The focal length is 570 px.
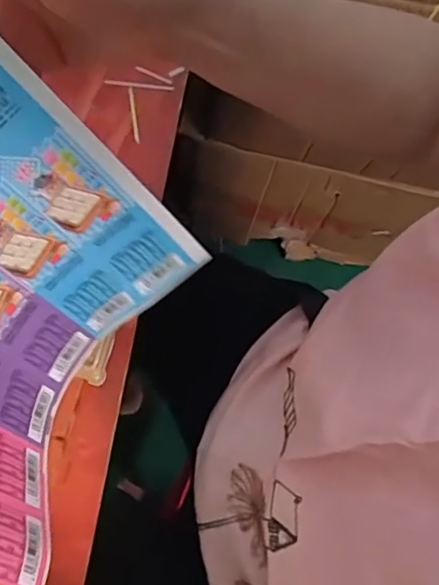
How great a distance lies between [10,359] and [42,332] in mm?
25

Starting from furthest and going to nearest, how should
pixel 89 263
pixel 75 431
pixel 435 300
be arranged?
pixel 75 431 > pixel 89 263 > pixel 435 300

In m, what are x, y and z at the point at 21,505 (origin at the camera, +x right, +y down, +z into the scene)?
(-0.106, 0.112, 0.293)

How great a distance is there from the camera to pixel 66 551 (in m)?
0.386

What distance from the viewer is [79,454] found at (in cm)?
40.3

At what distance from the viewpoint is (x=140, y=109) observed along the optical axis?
48.2cm

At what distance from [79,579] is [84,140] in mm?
294

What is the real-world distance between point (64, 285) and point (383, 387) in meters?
0.182

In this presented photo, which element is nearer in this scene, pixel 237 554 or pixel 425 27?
pixel 425 27

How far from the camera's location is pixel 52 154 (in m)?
0.284

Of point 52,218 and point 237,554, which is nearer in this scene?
point 52,218

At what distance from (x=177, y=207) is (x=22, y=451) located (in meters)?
0.879

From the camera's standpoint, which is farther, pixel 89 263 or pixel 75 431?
pixel 75 431

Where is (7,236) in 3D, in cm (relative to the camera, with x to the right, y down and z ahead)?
(-12.0, -3.2, 30.1)

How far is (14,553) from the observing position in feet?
0.896

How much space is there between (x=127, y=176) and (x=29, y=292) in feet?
0.301

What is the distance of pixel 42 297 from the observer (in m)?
0.330

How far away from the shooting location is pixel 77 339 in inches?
14.02

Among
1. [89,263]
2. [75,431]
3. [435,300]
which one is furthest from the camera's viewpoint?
[75,431]

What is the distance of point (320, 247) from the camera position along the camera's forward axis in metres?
1.184

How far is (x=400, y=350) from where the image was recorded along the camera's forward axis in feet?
0.998

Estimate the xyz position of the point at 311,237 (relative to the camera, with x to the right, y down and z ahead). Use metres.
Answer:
(0.169, -0.113, 1.155)

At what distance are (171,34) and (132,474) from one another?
90.1 cm
